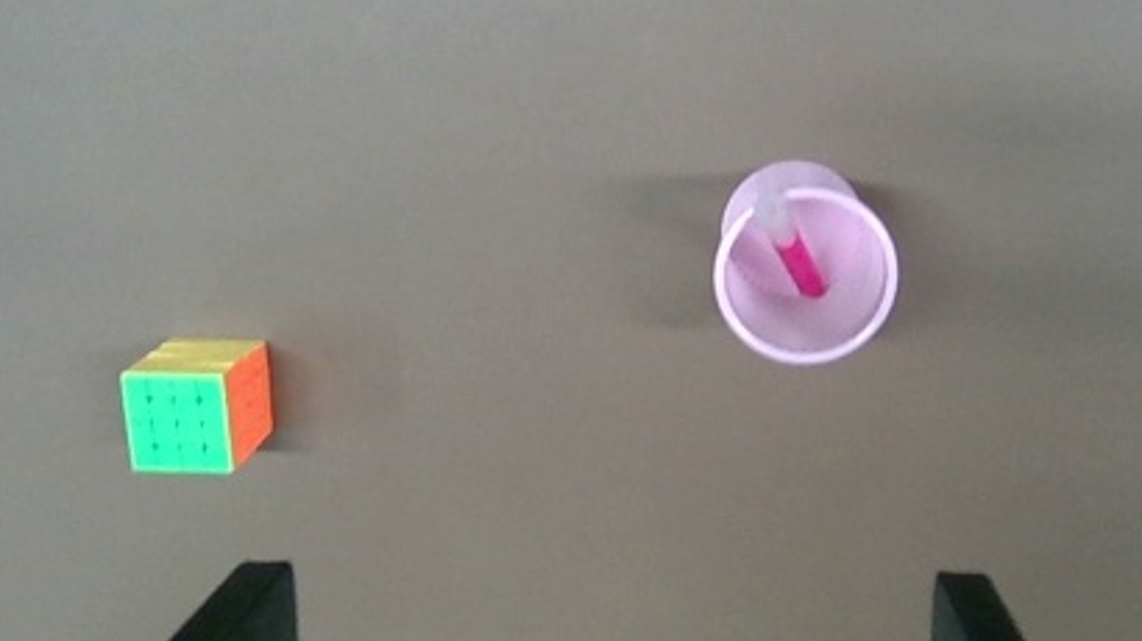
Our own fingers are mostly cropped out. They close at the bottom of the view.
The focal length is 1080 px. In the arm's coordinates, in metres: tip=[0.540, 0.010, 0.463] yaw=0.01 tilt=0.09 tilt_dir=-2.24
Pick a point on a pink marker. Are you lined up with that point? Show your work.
Pink marker: at (770, 204)
Going straight down, the gripper lands at: (711, 205)
Offset right in the picture ≈ 0.031 m
Offset up in the picture ≈ 0.015 m
Picture right, in the arm's axes = (cos(yaw), sin(yaw)) = (cos(0.01), sin(0.01)) = (1.000, 0.010)
Picture up, in the arm's axes = (-sin(yaw), cos(yaw)) = (-0.010, 1.000)
Move = offset right × picture right + offset up × picture up = 0.031 × (1.000, 0.010) + 0.015 × (-0.010, 1.000) = (0.031, 0.015) m
Target = tip + move = (0.540, 0.010) + (0.031, 0.015) = (0.571, 0.025) m
Length of the move = √(0.031² + 0.015²) = 0.034 m
Lined up (within 0.02 m)? 0.034 ≥ 0.02, so no
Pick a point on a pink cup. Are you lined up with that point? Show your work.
Pink cup: at (795, 330)
Going straight down, the gripper lands at: (711, 205)
Offset right in the picture ≈ 0.044 m
Offset up in the picture ≈ -0.057 m
Picture right, in the arm's axes = (cos(yaw), sin(yaw)) = (cos(0.01), sin(0.01)) = (1.000, 0.010)
Picture up, in the arm's axes = (-sin(yaw), cos(yaw)) = (-0.010, 1.000)
Move = offset right × picture right + offset up × picture up = 0.044 × (1.000, 0.010) + (-0.057) × (-0.010, 1.000) = (0.045, -0.057) m
Target = tip + move = (0.540, 0.010) + (0.045, -0.057) = (0.585, -0.047) m
Length of the move = √(0.045² + (-0.057)²) = 0.073 m
Lined up (within 0.02 m)? 0.073 ≥ 0.02, so no
